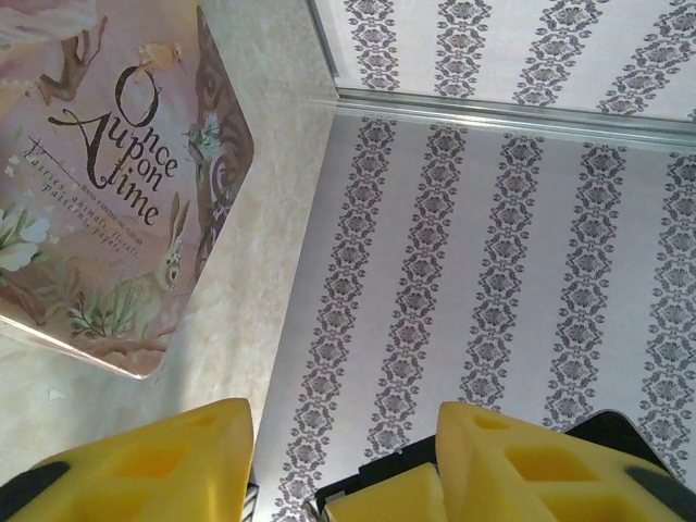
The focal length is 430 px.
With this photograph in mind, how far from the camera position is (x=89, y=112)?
170mm

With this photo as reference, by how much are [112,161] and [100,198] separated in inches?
0.68

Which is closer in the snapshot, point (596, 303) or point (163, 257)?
point (163, 257)

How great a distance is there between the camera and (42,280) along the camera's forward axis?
16.4 centimetres

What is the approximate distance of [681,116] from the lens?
2.250 ft

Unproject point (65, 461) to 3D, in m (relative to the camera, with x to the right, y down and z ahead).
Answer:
(-0.042, 0.030, 0.065)

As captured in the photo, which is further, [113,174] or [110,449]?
[113,174]

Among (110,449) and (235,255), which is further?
(235,255)

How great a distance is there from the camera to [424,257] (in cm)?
76.4

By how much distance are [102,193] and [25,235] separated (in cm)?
3.9

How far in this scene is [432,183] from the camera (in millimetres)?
786

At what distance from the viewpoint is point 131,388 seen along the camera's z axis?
0.360 meters

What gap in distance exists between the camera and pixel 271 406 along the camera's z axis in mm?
759

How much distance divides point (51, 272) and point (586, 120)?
32.22 inches

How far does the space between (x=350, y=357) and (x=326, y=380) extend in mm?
58

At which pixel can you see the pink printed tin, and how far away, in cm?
[98,185], 18.2 cm

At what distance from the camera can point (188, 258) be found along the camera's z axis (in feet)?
0.841

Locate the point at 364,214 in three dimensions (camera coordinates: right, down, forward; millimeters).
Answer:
(45, -93, 798)
